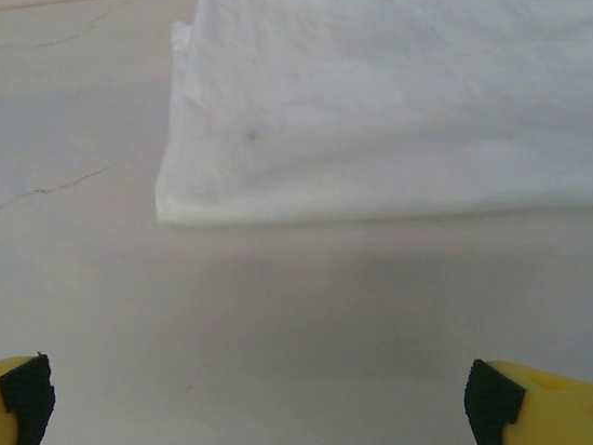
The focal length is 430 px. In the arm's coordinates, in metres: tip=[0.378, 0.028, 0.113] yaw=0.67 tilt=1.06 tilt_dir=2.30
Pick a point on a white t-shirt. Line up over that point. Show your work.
White t-shirt: at (395, 99)
Going straight down, the gripper lands at: (282, 441)
Gap right in the picture: about 0.075 m
Gap up in the picture: about 0.184 m
Picture right, in the arm's axes = (cos(yaw), sin(yaw)) = (cos(0.67), sin(0.67)) = (0.784, 0.621)
Picture up, in the arm's axes = (-sin(yaw), cos(yaw)) = (-0.621, 0.784)
Move = gap right * picture right + gap up * picture up = 0.075 * (0.784, 0.621) + 0.184 * (-0.621, 0.784) = (-0.055, 0.191) m
New position = tip + move = (0.378, 0.028) + (-0.055, 0.191) = (0.323, 0.219) m
Distance to move = sqrt((-0.055)^2 + 0.191^2) = 0.199 m
Lined up before the move (within 0.02 m)? 0.199 >= 0.02, so no
